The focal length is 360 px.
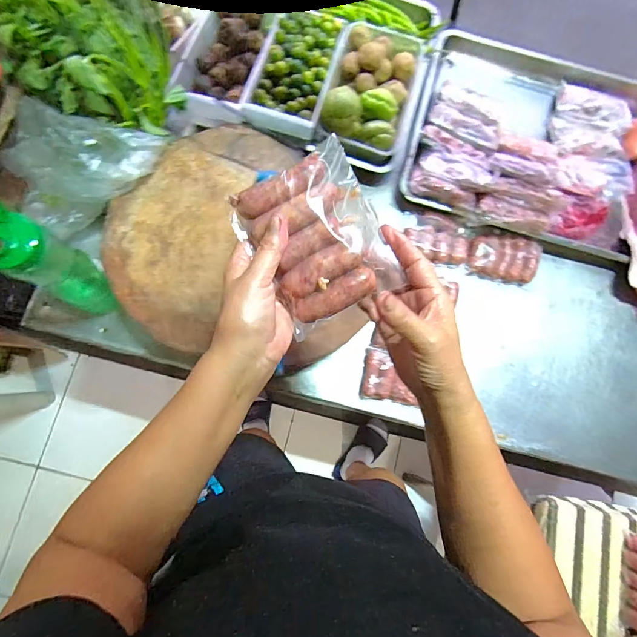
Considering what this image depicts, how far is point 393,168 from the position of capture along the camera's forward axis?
722 millimetres

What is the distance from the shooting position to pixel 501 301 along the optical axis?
710 millimetres

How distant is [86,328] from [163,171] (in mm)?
310

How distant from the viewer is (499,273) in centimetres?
70.1

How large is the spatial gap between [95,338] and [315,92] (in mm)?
596

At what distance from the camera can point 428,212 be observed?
0.712 metres

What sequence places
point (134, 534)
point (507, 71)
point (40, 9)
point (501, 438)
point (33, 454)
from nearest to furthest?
point (134, 534)
point (40, 9)
point (501, 438)
point (507, 71)
point (33, 454)

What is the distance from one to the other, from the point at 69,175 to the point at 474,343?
2.525 ft

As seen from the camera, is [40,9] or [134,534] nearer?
[134,534]

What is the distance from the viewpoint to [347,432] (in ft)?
4.132

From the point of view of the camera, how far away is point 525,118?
2.574 ft

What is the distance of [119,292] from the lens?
56.9 centimetres

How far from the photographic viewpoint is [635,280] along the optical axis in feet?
2.215

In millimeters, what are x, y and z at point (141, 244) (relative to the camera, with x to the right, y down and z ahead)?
(-284, -119, 581)

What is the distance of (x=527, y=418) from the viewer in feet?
2.214

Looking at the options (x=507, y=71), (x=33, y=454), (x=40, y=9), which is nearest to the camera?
(x=40, y=9)

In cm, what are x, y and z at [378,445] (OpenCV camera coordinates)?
(19.7, 41.5, 118.4)

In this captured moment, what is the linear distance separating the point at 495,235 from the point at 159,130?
62.9 centimetres

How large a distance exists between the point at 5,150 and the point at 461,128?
794 mm

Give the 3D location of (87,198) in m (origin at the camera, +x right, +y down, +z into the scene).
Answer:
(-0.381, -0.197, 0.597)

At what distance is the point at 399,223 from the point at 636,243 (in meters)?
0.447

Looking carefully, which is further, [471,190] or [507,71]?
[507,71]

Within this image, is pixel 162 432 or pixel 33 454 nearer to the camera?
pixel 162 432
